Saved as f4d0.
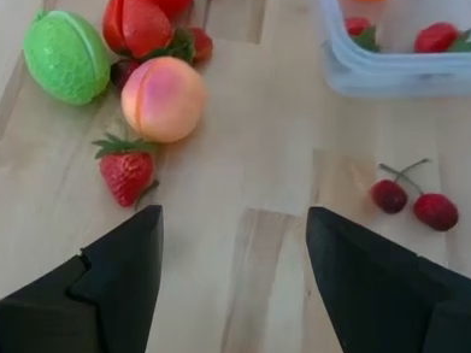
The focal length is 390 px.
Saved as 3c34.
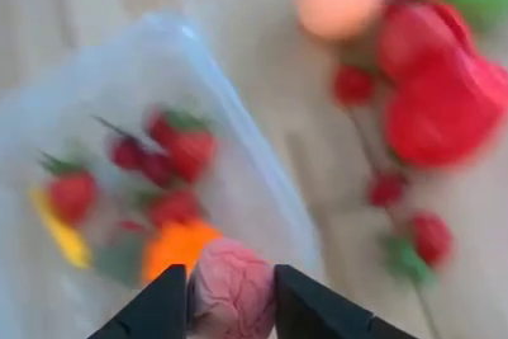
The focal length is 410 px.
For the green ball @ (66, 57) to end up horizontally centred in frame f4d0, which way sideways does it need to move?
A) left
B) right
B)

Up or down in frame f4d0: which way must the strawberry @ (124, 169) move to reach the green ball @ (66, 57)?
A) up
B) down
A)

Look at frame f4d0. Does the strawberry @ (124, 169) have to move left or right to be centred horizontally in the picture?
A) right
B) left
A)

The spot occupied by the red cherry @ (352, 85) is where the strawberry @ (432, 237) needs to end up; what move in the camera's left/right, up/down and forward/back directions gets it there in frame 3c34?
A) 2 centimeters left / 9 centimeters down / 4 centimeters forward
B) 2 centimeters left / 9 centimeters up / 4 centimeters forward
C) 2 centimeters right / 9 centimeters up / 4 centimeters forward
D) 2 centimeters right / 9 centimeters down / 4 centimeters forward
B)

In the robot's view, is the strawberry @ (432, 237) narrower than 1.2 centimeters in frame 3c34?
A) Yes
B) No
B)

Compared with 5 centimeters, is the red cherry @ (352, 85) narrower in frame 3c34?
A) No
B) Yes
B)

